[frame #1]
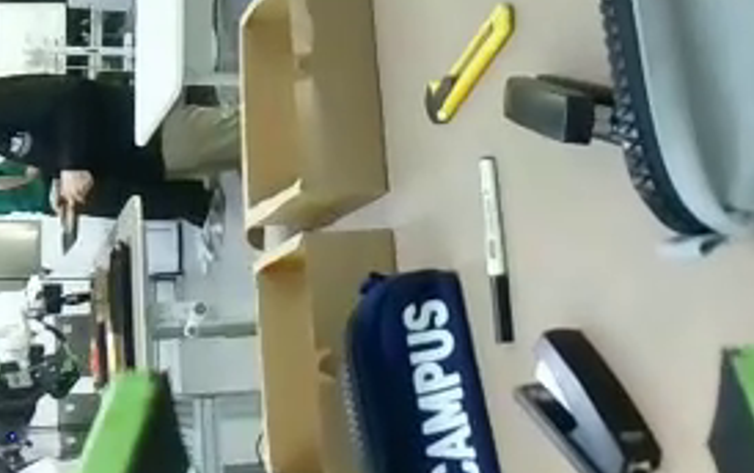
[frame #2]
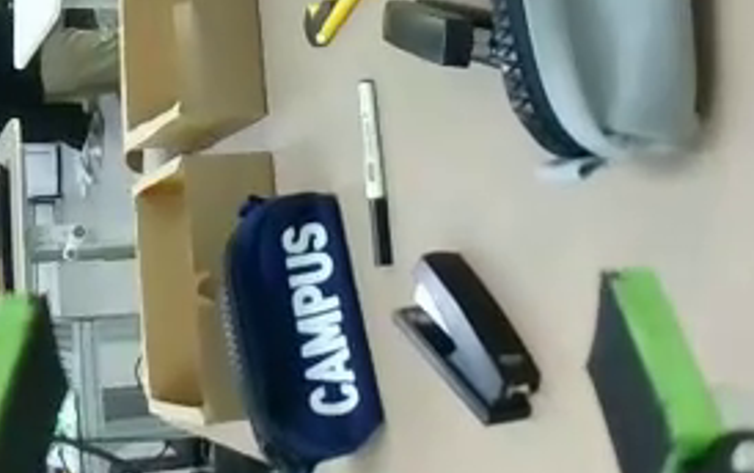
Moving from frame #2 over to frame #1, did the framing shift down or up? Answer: up
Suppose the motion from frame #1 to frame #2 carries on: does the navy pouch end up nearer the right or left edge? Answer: left
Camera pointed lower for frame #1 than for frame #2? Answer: no
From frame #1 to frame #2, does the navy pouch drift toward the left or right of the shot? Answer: left
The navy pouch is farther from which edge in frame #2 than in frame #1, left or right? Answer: right
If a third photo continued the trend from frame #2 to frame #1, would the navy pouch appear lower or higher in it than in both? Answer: lower
